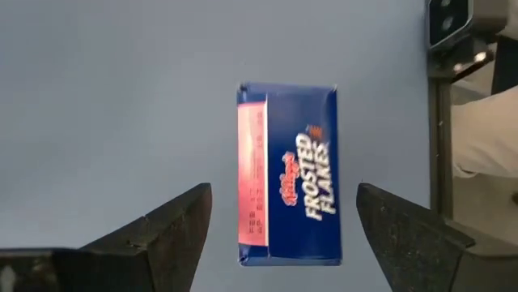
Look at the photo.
Q: How far is the blue cereal box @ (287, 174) from where the picture was taken? Answer in a sentence.
A: Along the camera's viewing axis, the blue cereal box is 0.10 m out.
